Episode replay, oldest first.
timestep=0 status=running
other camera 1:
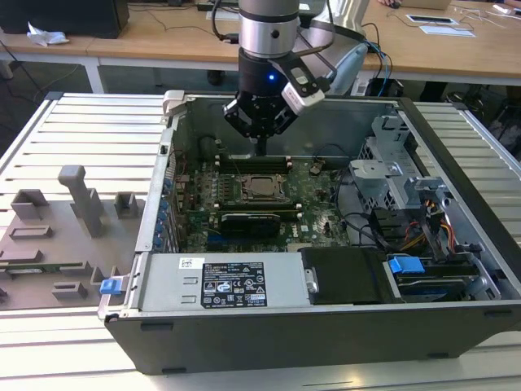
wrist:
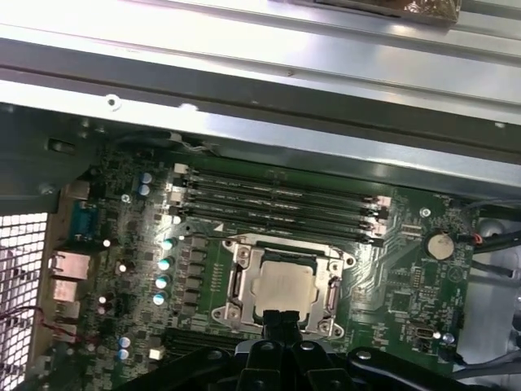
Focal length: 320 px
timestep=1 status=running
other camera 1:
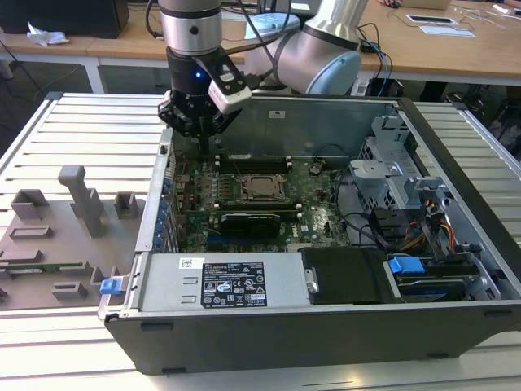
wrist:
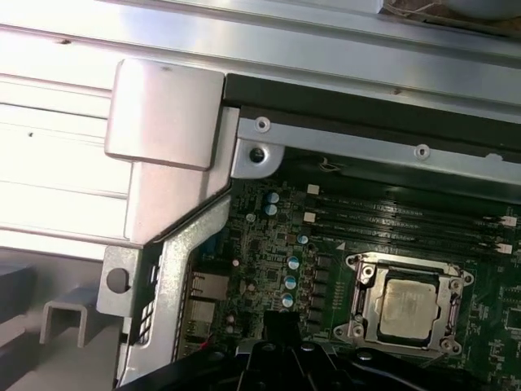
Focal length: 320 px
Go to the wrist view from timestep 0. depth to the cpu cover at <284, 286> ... 239 millimetres
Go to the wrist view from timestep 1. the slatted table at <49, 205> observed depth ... 256 millimetres
